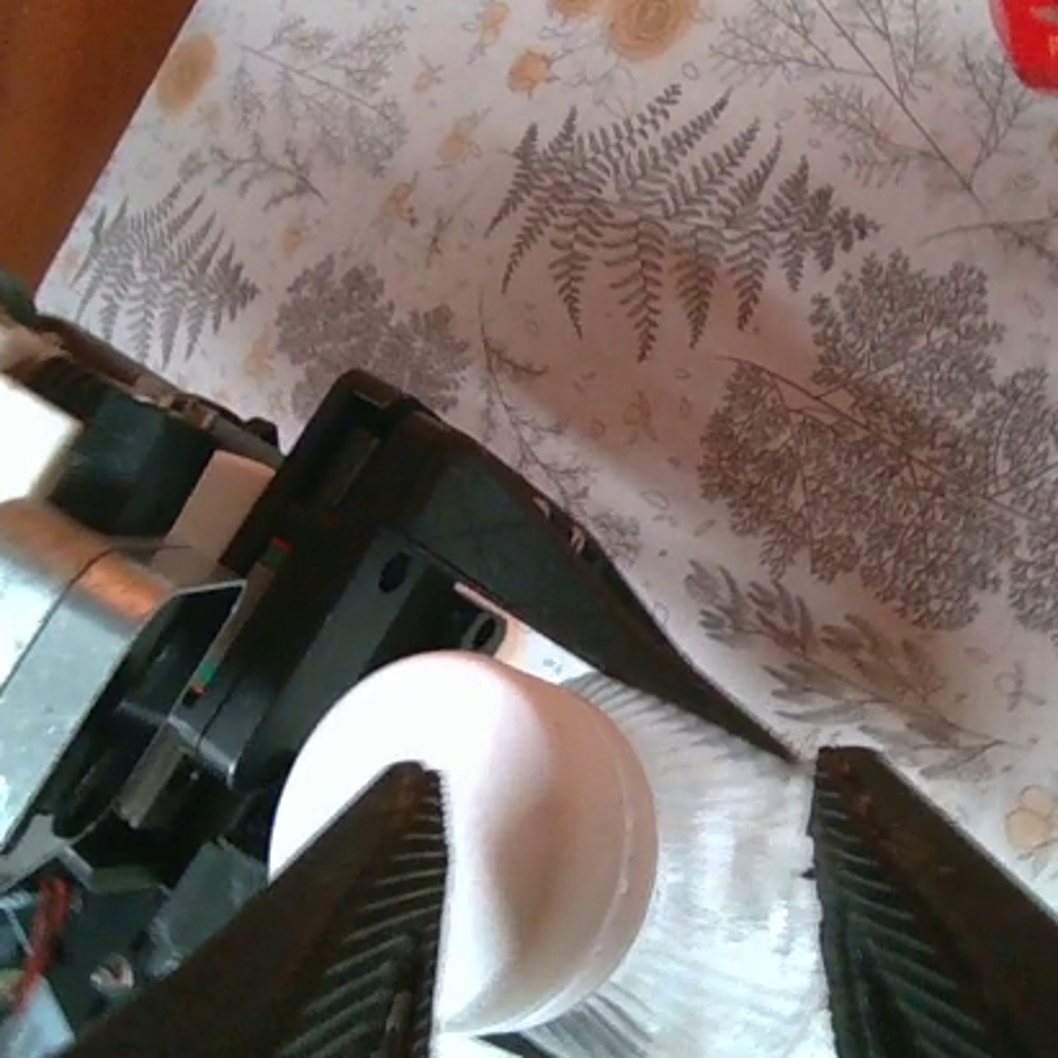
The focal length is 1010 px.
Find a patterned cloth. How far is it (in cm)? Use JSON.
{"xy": [984, 410], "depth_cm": 28.7}
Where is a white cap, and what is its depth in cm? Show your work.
Position in the image: (549, 814)
Edge pixels: (340, 701), (619, 963)
Size in pixels = √((619 - 340)² + (963 - 701)²) = 383 px
True size ≈ 4.2 cm
Distance = focal length × true size / size in pixels = 1010 × 4.2 / 383 = 11.1 cm
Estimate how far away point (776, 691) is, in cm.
30.0
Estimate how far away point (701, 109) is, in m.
0.360
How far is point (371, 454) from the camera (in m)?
0.182
